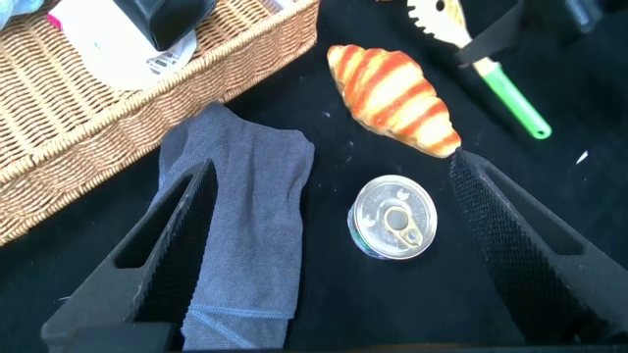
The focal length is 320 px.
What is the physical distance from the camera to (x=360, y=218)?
24.4cm

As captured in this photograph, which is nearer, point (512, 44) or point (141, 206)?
point (512, 44)

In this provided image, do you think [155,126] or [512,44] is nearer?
[512,44]

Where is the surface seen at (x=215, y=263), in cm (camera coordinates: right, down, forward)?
(-6.9, 6.6, 23.8)

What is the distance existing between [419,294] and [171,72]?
0.977 ft

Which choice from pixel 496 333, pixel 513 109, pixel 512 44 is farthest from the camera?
pixel 513 109

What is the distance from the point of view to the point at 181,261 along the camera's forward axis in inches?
3.54

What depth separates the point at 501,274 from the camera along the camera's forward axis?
98mm

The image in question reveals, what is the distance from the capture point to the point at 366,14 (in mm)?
362

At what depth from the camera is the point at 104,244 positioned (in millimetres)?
252

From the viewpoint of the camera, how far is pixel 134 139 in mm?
257

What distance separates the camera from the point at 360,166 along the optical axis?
0.296 meters

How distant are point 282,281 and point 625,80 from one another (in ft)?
1.455

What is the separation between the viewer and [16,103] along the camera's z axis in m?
0.278

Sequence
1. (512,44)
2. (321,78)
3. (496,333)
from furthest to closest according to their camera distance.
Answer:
(321,78), (496,333), (512,44)

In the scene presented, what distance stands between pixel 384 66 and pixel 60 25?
0.300 m

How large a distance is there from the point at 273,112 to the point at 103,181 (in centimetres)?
16.1

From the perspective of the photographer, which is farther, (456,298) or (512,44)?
(456,298)

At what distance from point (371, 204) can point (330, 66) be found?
0.150 meters

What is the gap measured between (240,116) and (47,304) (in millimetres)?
212

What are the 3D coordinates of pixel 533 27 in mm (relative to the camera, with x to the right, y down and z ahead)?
(153, -100, 213)

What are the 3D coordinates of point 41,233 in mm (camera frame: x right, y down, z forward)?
(-213, 47, 251)

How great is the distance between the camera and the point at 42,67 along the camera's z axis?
0.957 ft
